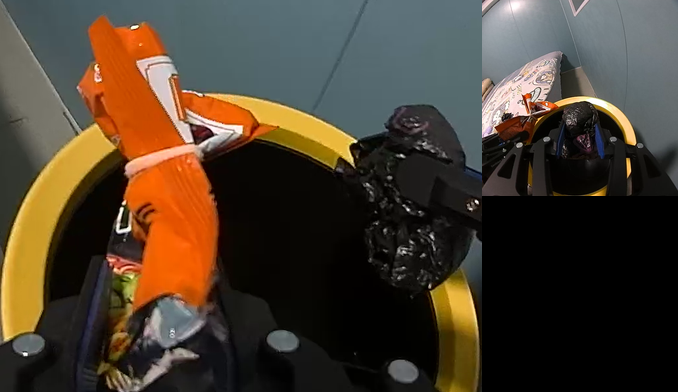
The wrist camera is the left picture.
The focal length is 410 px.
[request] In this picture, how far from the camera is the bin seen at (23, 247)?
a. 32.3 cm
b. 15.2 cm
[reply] b
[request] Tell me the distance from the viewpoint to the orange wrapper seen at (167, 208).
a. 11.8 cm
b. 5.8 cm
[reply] a
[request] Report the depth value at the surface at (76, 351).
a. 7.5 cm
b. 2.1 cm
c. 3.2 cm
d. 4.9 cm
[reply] a
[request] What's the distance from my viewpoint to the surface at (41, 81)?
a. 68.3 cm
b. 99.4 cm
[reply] b
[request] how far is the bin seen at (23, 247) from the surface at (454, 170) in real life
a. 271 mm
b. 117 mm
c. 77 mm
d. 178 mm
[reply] d
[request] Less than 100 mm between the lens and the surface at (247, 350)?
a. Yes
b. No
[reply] a
